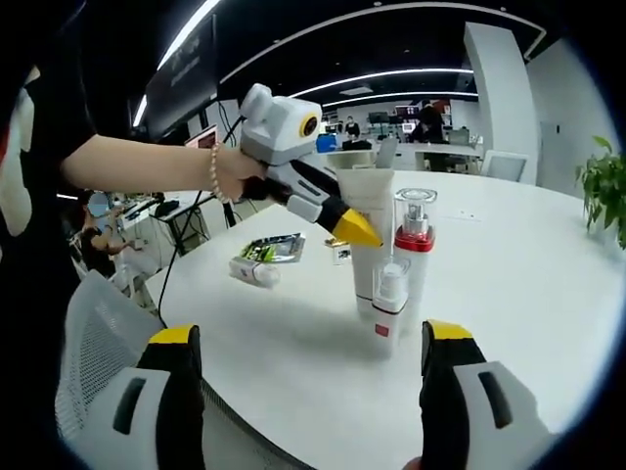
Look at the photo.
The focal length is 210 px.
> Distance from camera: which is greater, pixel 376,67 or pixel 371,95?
pixel 371,95
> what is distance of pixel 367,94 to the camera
about 4.72 m
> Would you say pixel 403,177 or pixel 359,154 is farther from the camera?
pixel 359,154
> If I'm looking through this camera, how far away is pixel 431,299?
about 0.25 m
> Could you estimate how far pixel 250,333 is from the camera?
about 0.27 m
